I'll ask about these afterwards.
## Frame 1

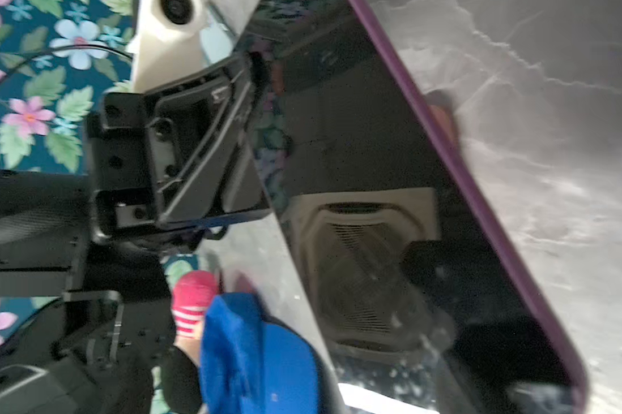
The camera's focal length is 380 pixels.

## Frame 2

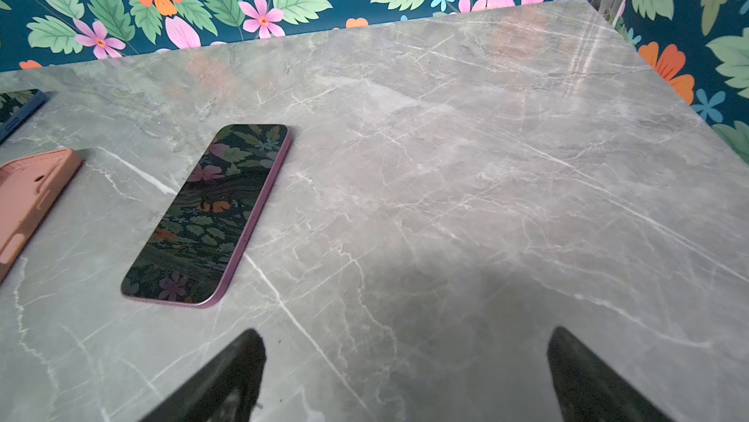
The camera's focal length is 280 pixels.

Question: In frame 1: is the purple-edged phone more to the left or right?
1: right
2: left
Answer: 1

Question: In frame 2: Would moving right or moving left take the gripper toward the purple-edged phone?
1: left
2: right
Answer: 1

